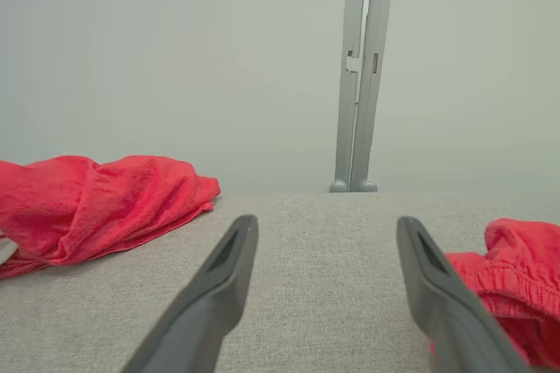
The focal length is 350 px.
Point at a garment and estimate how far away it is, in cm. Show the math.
Pixel: (15, 218)
Opposite edges: (16, 164), (48, 265)
Span in pixels = sqrt((48 - 16)^2 + (265 - 164)^2) = 106 px
Actual span: about 8.6 cm
Depth = focal length * actual span / span in pixels = 350 * 8.6 / 106 = 28.4 cm
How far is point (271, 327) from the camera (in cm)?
24.9
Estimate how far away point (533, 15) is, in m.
0.629
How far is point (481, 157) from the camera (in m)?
0.765
